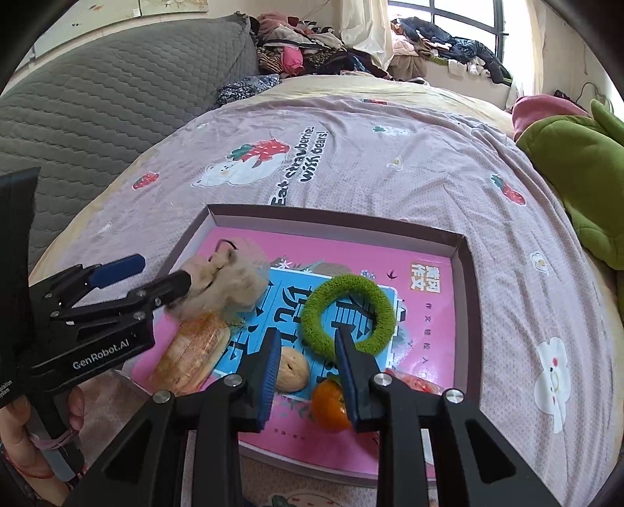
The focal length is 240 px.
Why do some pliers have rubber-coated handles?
The rubber gives a more comfortable grip and helps keep the hand from slipping.
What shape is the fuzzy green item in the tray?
A ring
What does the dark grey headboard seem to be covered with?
It seems to be covered with quilted fabric.
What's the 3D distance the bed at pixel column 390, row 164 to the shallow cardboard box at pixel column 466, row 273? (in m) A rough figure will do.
0.22 m.
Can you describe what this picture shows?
Black gripper jaws reach toward a shallow tray of small items on a bed, with piles of clothes in the background.
